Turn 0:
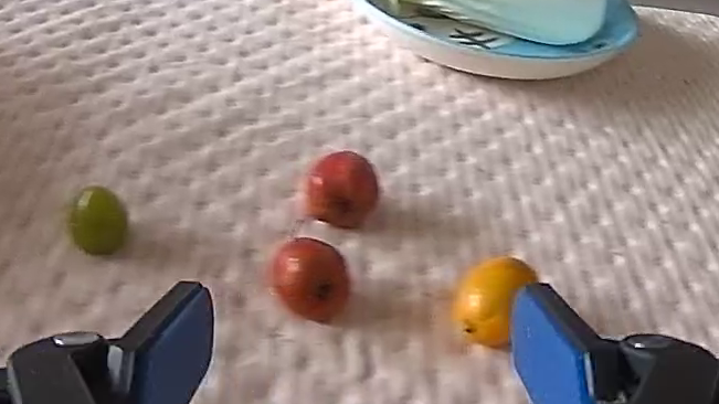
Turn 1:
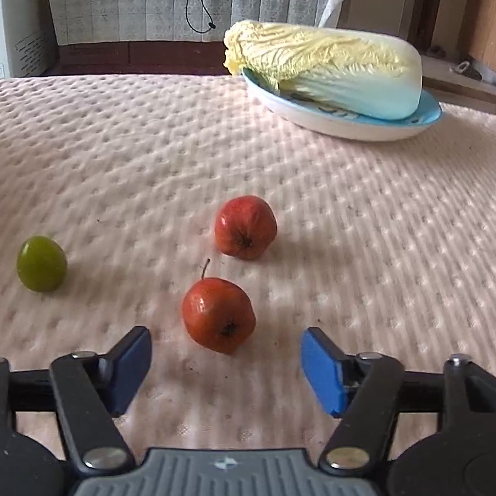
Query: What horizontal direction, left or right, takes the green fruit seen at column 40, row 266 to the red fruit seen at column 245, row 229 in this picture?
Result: right
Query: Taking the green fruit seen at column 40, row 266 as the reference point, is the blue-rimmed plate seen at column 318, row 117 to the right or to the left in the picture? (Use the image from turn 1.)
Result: right
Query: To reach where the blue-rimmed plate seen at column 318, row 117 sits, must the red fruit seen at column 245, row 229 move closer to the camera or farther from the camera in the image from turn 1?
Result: farther
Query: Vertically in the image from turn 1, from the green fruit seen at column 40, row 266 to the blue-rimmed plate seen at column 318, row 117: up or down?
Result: up
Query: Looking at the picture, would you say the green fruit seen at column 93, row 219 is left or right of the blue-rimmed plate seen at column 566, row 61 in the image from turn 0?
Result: left
